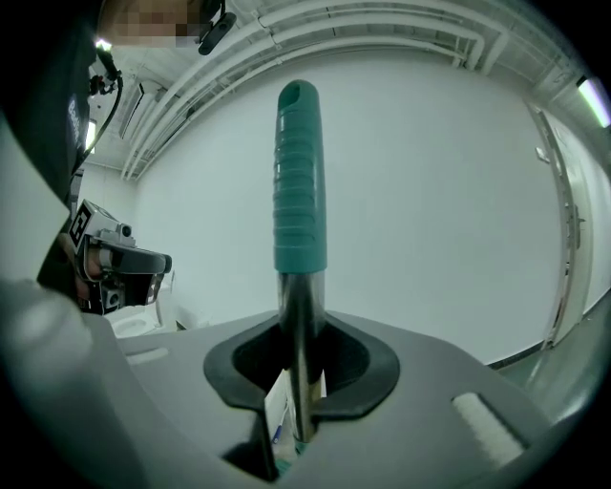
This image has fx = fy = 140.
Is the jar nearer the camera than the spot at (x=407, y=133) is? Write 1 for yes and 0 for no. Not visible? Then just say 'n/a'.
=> n/a
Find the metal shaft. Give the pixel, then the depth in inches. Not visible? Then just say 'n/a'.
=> (x=300, y=325), 3.6 in
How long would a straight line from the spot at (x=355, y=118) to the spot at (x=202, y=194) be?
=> 49.0 in.
